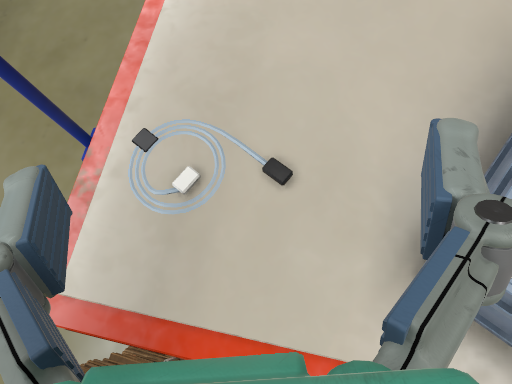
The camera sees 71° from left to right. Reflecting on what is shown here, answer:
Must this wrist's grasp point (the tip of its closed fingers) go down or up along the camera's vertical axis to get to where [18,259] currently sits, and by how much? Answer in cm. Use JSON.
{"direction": "down", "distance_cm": 2.6}

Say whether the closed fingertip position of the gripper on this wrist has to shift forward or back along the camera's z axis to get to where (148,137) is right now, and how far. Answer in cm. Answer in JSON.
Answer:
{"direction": "forward", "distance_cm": 31.9}

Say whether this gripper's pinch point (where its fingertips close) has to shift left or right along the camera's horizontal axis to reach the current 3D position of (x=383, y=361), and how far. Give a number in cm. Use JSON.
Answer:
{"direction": "right", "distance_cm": 2.9}

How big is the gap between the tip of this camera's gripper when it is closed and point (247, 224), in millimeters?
275

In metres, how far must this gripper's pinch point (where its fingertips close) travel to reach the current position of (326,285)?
0.274

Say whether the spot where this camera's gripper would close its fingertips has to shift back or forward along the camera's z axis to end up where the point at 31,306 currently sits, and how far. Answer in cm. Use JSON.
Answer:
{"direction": "back", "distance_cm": 4.9}

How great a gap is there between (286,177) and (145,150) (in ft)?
0.577

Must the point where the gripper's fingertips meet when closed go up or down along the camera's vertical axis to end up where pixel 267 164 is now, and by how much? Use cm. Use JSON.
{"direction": "up", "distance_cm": 2.3}

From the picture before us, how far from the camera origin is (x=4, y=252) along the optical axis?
0.089 metres

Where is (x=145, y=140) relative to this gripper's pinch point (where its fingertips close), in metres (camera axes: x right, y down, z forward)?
(-0.129, -0.055, 0.318)

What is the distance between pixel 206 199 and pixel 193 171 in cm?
3.7

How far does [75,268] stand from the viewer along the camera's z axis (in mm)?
402

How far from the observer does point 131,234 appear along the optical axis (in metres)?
0.408

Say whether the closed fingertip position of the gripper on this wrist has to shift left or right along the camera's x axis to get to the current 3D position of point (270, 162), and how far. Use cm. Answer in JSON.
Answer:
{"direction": "right", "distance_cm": 2.3}

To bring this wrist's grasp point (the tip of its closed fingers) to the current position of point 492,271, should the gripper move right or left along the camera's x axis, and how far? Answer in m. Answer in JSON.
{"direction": "right", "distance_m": 0.056}

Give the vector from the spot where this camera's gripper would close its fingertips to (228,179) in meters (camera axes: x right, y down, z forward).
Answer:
(-0.025, -0.007, 0.292)

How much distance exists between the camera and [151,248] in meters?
0.400

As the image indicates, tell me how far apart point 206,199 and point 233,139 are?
80 millimetres

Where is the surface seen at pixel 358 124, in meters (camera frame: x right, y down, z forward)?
(0.120, -0.079, 0.424)

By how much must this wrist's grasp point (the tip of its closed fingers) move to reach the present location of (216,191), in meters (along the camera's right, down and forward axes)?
(-0.038, 0.007, 0.288)
